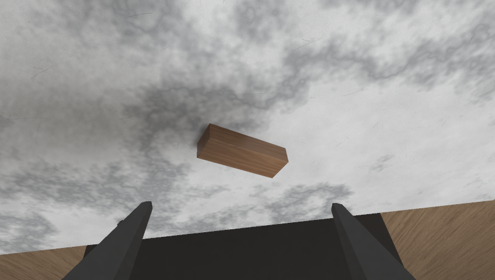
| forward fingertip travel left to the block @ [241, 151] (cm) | 9.2 |
